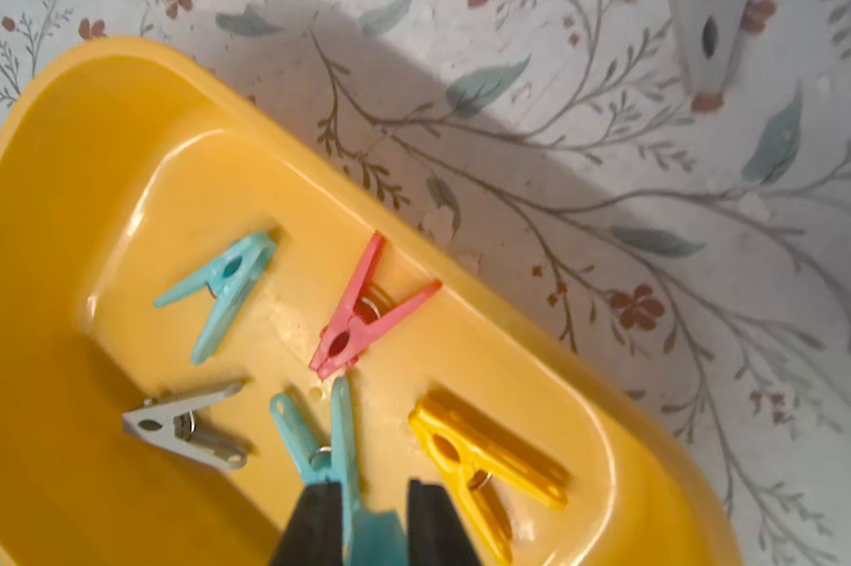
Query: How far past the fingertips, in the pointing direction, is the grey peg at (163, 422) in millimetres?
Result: 100
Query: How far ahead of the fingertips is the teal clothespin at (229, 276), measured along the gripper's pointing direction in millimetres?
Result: 120
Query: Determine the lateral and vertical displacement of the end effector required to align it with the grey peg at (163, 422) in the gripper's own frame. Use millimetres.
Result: 86 left, then 85 down
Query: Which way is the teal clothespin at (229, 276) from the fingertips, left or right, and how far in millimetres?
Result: 58 left
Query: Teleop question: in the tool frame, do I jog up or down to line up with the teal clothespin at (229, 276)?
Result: down
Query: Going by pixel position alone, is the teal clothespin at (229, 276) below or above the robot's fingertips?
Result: above
